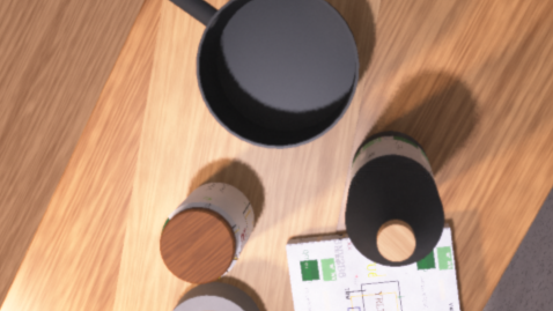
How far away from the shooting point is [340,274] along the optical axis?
3.312 feet

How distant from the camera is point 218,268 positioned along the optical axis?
0.916m

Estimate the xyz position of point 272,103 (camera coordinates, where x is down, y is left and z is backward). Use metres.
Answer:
(-0.060, 0.005, -1.002)

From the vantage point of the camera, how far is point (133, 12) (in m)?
1.820

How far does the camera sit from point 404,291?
3.296 ft

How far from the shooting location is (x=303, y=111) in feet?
3.279

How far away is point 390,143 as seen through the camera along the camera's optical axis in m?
0.909

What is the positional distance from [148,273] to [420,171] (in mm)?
405

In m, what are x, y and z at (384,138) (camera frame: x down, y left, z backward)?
(-0.019, -0.117, -0.950)

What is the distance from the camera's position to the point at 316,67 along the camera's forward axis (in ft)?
3.245

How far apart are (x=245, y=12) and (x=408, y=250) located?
39.7cm

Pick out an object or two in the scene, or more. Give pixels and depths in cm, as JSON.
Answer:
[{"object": "pot", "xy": [258, 52], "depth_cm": 99.3}, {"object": "bottle", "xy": [392, 201], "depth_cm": 73.8}, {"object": "book", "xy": [370, 295], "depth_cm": 101.0}]

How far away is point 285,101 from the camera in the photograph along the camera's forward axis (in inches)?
39.36
